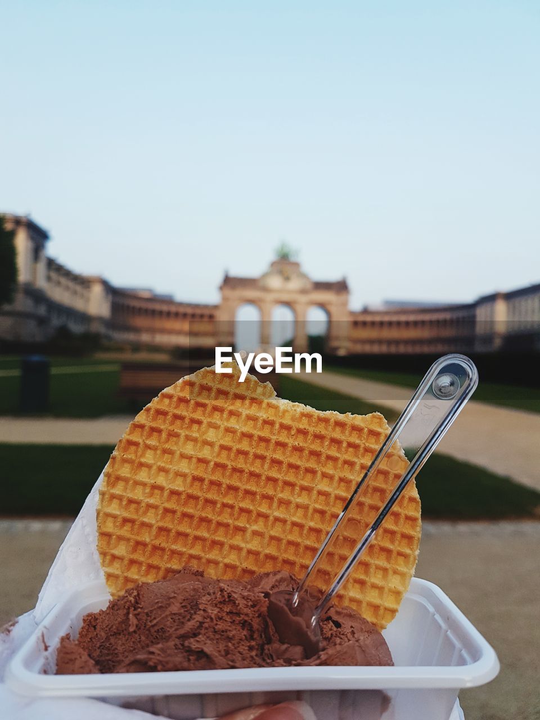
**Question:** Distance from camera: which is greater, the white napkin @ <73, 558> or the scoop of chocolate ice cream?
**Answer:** white napkin

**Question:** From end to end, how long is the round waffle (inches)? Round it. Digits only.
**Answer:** 4

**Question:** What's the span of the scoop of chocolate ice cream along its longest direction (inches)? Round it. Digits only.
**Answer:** 3

